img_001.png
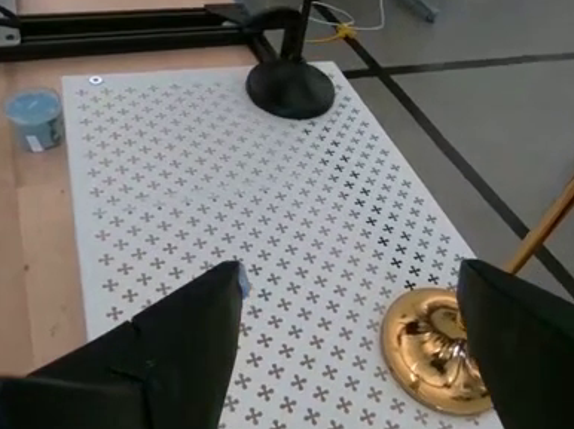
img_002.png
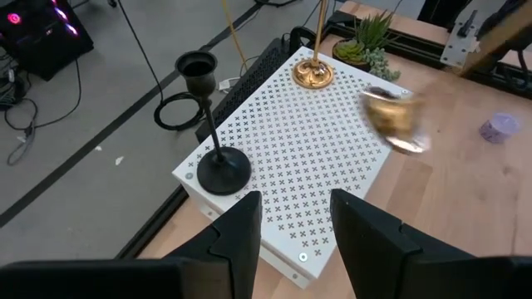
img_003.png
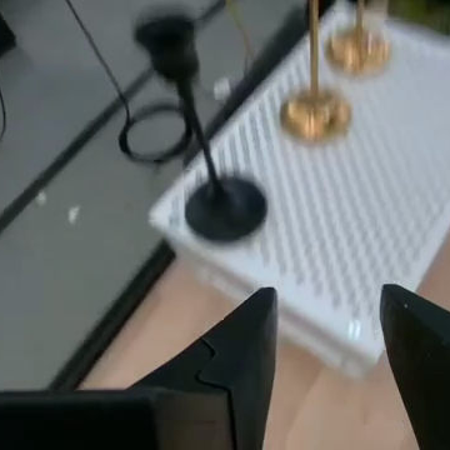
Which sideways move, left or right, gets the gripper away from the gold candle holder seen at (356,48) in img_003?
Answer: left
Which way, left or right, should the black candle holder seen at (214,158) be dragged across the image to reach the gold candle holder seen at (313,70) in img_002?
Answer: right
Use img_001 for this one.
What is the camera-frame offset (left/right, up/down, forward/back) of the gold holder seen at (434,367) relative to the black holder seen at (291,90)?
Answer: right by 6.9 cm, down by 15.7 cm and back by 13.0 cm
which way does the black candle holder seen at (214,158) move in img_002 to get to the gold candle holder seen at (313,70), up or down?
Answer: up
